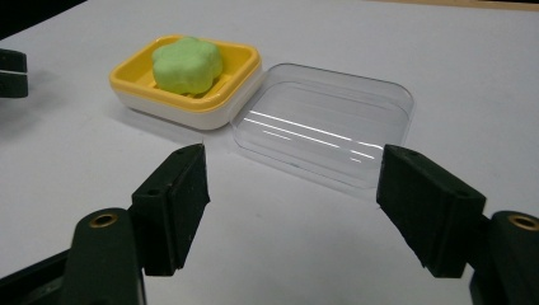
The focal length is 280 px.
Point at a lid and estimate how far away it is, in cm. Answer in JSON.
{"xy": [320, 117], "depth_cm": 23.6}
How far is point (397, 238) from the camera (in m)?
0.162
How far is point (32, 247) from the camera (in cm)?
18.7
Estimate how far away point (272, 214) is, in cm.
18.2
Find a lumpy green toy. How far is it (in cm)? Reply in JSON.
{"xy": [187, 60], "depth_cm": 23.9}
